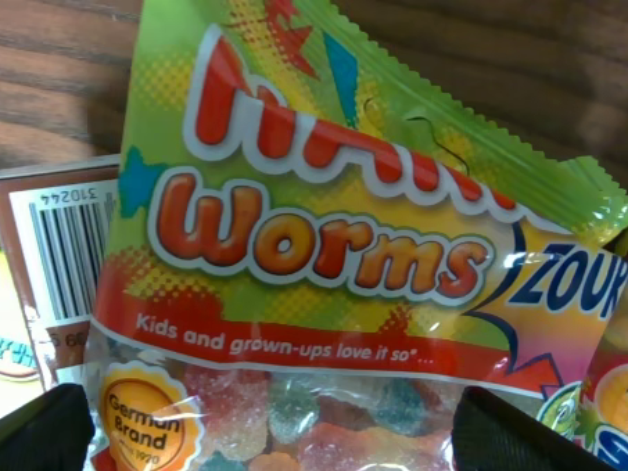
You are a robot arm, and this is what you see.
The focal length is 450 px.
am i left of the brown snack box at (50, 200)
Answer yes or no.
No

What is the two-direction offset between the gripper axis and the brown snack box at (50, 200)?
44 mm to the left; 41 mm up

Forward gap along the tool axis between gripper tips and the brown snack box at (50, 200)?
16 mm

